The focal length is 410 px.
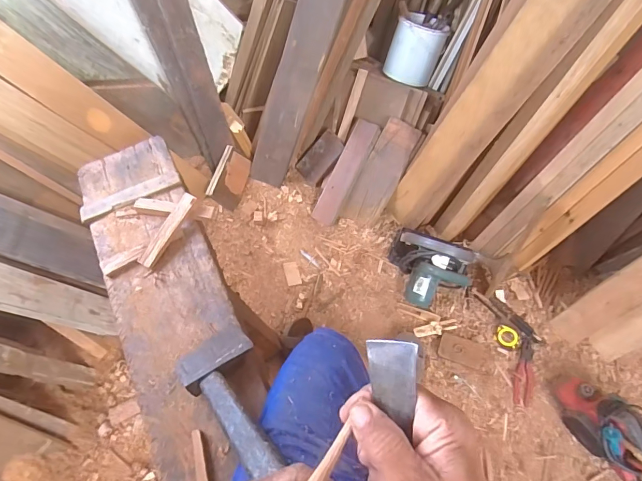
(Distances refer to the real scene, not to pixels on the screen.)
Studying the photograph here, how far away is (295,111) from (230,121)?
10.10 inches

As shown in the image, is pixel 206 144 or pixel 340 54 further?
pixel 206 144

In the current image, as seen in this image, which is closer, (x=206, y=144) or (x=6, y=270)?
(x=6, y=270)

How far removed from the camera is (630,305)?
1072 mm

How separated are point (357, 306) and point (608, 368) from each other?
739 millimetres

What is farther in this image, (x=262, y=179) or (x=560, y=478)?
(x=262, y=179)

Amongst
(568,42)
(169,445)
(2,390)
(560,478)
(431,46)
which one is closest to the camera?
(169,445)

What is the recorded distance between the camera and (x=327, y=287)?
52.11 inches

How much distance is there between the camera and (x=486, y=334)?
1.247m

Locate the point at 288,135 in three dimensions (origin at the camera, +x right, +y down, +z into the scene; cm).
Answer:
(-10.6, -34.4, 132.9)

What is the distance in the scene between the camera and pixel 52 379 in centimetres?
100.6

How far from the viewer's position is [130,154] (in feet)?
2.783

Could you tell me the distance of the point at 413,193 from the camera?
52.26 inches

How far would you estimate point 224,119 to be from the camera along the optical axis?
135.4cm

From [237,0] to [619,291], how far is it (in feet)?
5.213

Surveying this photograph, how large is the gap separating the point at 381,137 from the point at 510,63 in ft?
1.524

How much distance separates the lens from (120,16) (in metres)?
1.282

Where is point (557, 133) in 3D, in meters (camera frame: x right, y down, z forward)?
(0.683, -0.309, 1.171)

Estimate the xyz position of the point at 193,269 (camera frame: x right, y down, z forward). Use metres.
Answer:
(-0.226, 0.052, 0.719)

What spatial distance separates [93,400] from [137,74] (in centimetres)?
96.0

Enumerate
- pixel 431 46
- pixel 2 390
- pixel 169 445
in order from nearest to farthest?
pixel 169 445, pixel 2 390, pixel 431 46

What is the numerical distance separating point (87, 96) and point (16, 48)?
180 mm

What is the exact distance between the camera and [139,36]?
4.344ft
